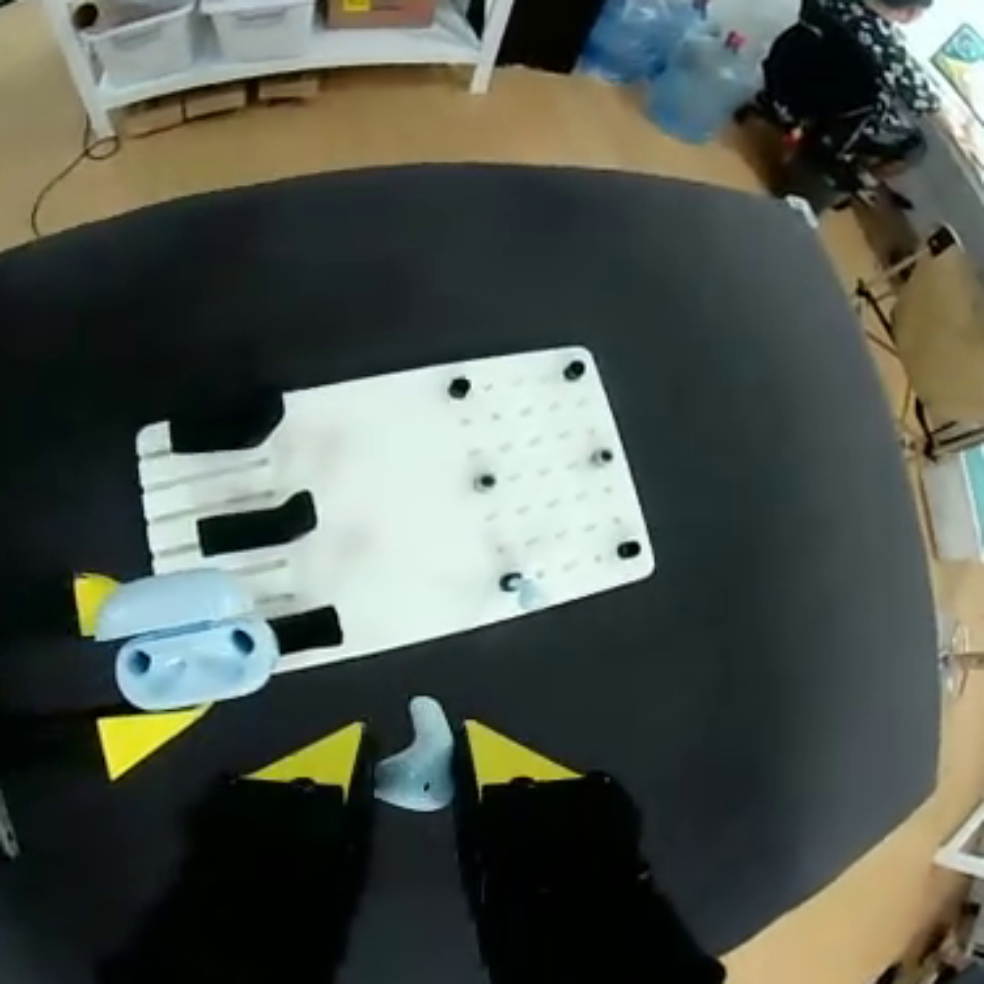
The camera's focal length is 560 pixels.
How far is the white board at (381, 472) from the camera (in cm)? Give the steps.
Actual span ≈ 15.8 cm
Opposite edges: (359, 381), (423, 640)
Span in the image = √((423 - 359)² + (640 - 381)²) = 267 px
Depth = focal length · actual span / span in the image = 560 · 15.8 / 267 = 33.1 cm
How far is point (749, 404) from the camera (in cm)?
38.0
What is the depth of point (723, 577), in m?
0.352
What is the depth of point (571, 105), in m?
1.352
